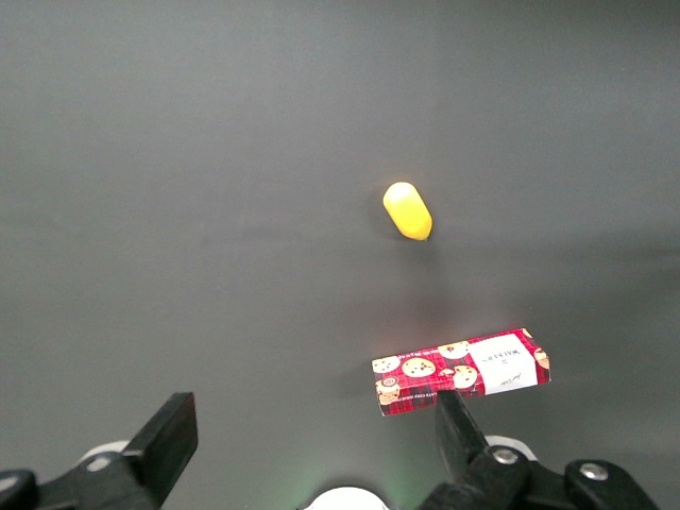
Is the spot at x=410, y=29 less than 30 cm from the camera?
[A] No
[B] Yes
A
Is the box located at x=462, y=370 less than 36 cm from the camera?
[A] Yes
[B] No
B
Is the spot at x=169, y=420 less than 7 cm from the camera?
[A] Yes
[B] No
B
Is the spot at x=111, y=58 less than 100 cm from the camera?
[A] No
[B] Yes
B
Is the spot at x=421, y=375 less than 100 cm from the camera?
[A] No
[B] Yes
B
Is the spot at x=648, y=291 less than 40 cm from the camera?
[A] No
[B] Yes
A
